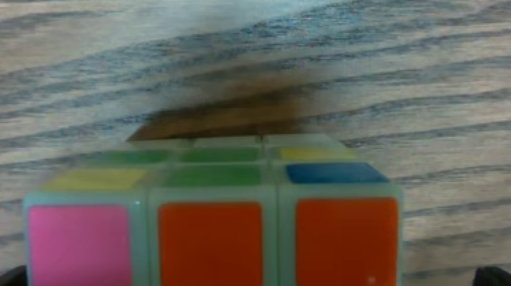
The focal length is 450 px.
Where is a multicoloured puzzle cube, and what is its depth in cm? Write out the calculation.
Location: (214, 242)
Edges: (28, 255), (400, 255)
Size in pixels = 400 − 28 = 372 px
Physical size ≈ 5.3 cm
Distance from the camera = focal length × physical size ÷ size in pixels = 450 × 5.3 ÷ 372 = 6.4 cm
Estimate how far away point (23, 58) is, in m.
0.115
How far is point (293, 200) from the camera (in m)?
0.063
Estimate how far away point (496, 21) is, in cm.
11.5
